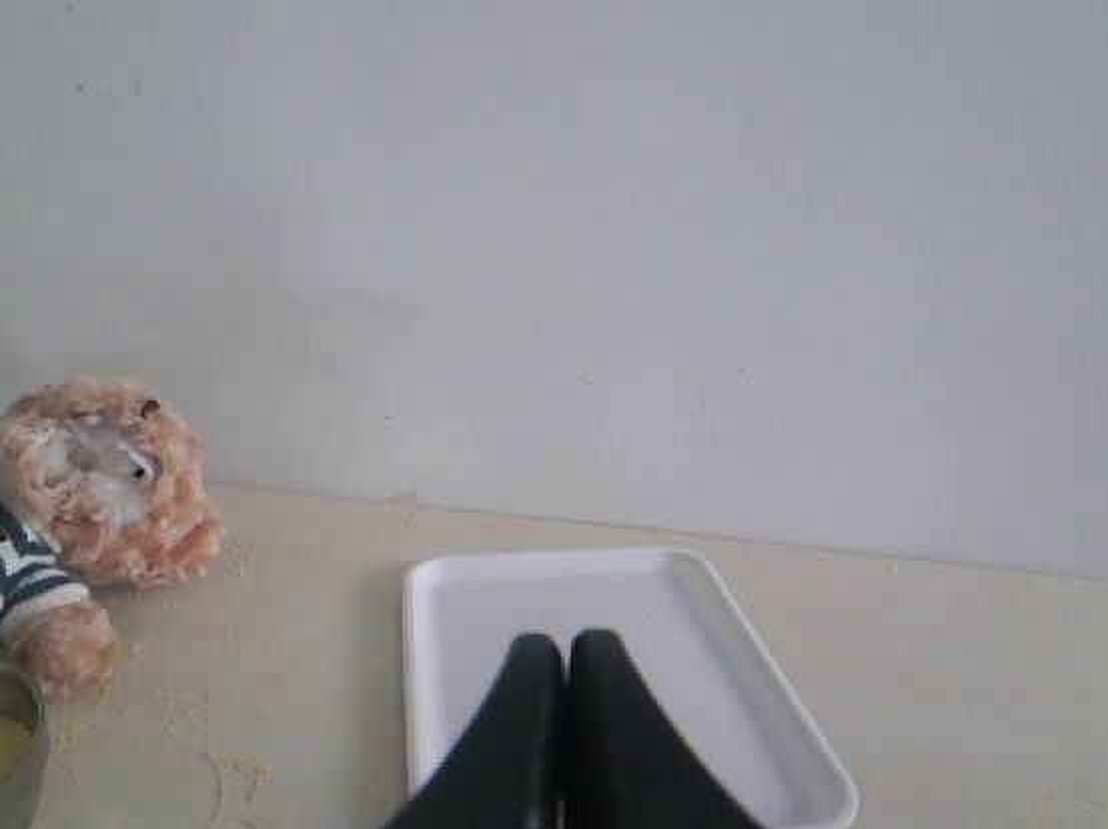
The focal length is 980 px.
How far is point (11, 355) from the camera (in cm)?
72.4
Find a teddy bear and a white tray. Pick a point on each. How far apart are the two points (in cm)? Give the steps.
Teddy bear: pixel (81, 495), depth ≈ 54.6 cm
White tray: pixel (712, 675), depth ≈ 54.2 cm
Gap in the image plane ≈ 36.0 cm
Depth gap = 54.6 − 54.2 = 0.4 cm
Distance = √(gap in the image plane² + depth gap²) = √(36.0² + 0.4²) = 36.0 cm
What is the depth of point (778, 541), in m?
0.700
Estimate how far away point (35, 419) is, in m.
0.542
